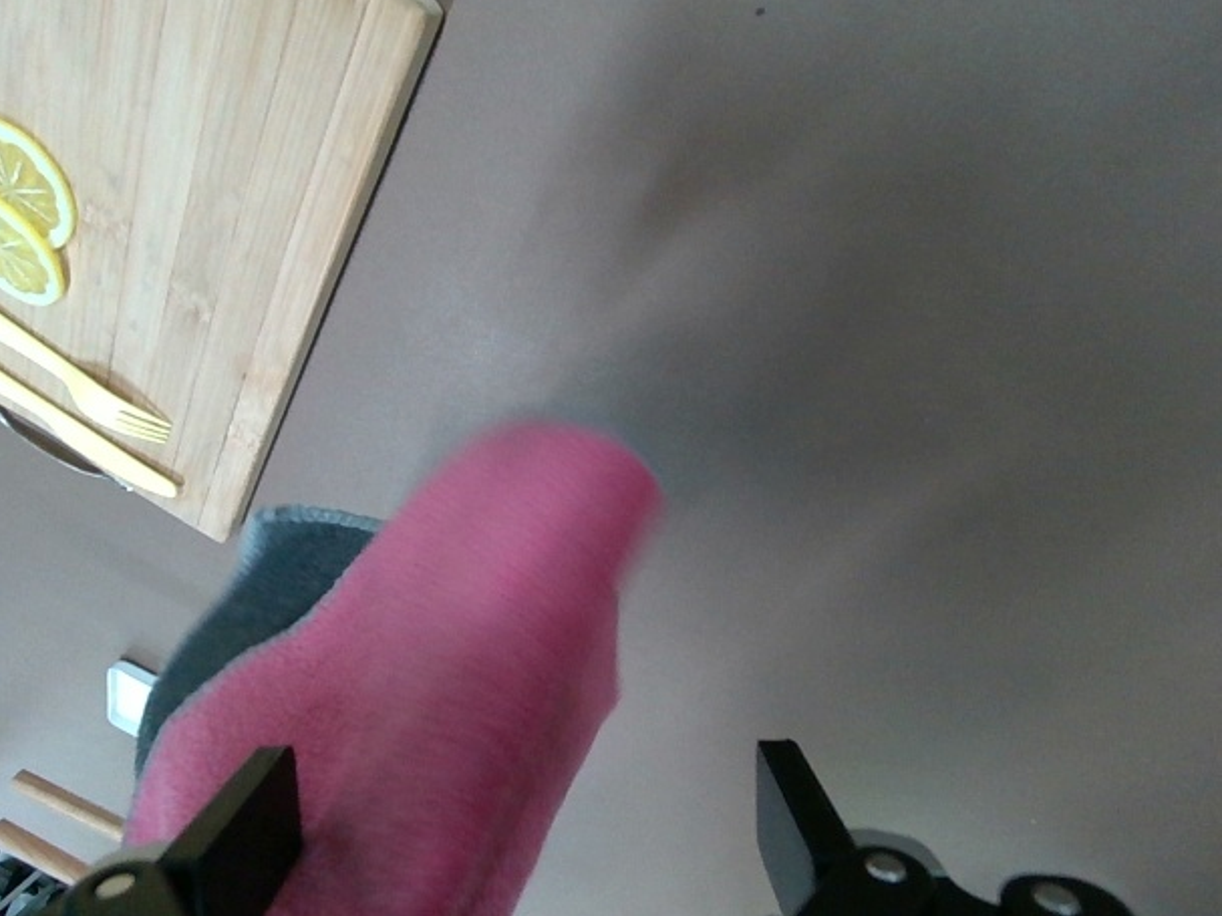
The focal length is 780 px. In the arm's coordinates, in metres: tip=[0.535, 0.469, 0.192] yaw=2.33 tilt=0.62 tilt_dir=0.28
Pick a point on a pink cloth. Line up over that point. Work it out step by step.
Pink cloth: at (441, 697)
Where the gripper would land: (564, 673)
Error right in the image ~ -0.021 m
Error up in the image ~ 0.008 m (as if seen from straight overhead; perspective puts the point's pixel below the landing spot)
Image right, in the arm's axes = (cos(yaw), sin(yaw)) = (cos(2.33), sin(2.33)) = (-0.688, 0.725)
Image up, in the arm's axes = (-sin(yaw), cos(yaw)) = (-0.725, -0.688)
Move = error right * image right + error up * image up = -0.021 * (-0.688, 0.725) + 0.008 * (-0.725, -0.688) = (0.009, -0.021) m
New position = tip + move = (0.535, 0.469) + (0.009, -0.021) = (0.544, 0.448) m
Distance to move = sqrt(0.009**2 + (-0.021)**2) = 0.023 m
Lined up before the move (within 0.02 m)? 0.023 >= 0.02, so no
